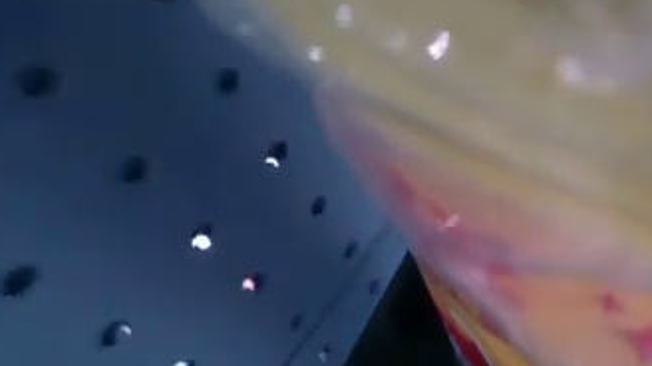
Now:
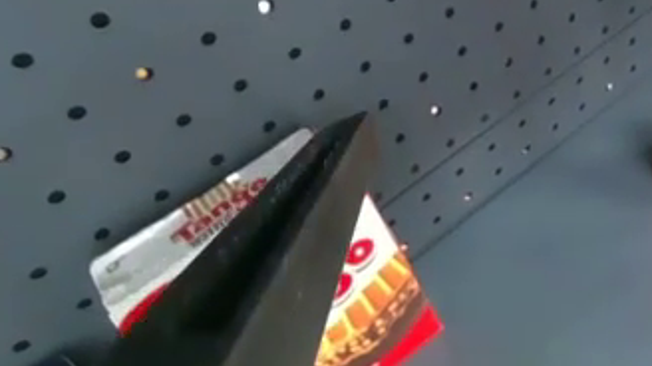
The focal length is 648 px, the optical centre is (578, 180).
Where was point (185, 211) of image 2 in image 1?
out of view
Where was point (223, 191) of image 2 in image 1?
out of view
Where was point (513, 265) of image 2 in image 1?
out of view
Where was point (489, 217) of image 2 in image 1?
out of view
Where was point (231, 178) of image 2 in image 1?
out of view
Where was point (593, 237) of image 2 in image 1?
out of view
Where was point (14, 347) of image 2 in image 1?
out of view
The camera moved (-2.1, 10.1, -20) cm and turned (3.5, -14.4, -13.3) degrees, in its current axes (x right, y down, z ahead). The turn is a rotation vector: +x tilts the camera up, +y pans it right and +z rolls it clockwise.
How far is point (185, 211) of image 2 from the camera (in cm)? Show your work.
In image 1: out of view, so can't triangulate
Depth by eye ≈ 25.7 cm
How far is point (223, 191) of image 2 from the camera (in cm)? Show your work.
In image 1: out of view, so can't triangulate
Depth by eye ≈ 26.3 cm
